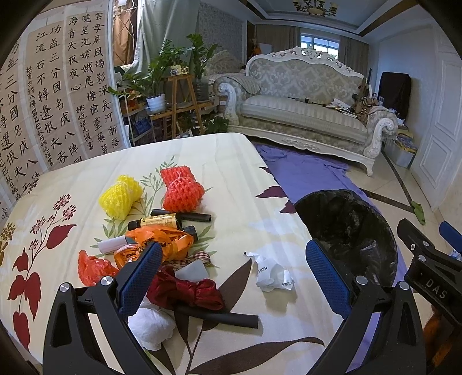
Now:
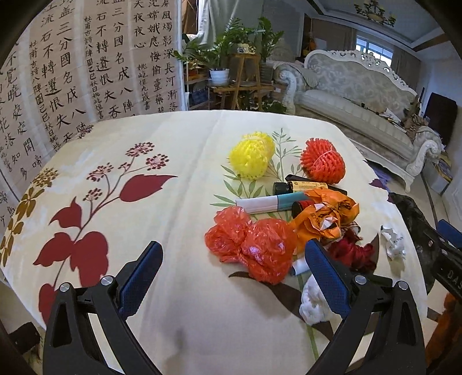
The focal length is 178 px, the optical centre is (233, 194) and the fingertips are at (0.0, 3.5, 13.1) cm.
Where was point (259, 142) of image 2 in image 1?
[118, 186]
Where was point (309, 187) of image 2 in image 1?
[154, 222]
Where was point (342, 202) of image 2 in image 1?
[151, 240]
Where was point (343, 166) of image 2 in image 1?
[192, 191]
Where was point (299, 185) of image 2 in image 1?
[146, 222]
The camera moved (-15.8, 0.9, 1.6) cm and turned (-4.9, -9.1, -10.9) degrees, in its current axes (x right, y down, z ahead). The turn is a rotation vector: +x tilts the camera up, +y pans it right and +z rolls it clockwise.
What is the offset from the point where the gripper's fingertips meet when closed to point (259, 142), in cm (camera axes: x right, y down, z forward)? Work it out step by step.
Same point in image 1: (118, 186)
Lens distortion: too large to triangulate
Estimated depth ≈ 22.5 cm
Right of the camera ≈ 3.4 cm
Down from the camera ≈ -6.8 cm
Offset = (right, down, depth) − fingertips = (3.4, -6.8, 22.5) − (0.0, 3.5, 13.1) = (3.4, -10.3, 9.4) cm
Between the fingers? no
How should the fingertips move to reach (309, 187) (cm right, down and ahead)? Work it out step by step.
Same point in image 1: (154, 222)
Lens distortion: too large to triangulate
Estimated depth ≈ 20.1 cm
Right of the camera ≈ 9.2 cm
Down from the camera ≈ -0.9 cm
Offset = (right, down, depth) − fingertips = (9.2, -0.9, 20.1) − (0.0, 3.5, 13.1) = (9.2, -4.4, 7.0) cm
Between the fingers? no
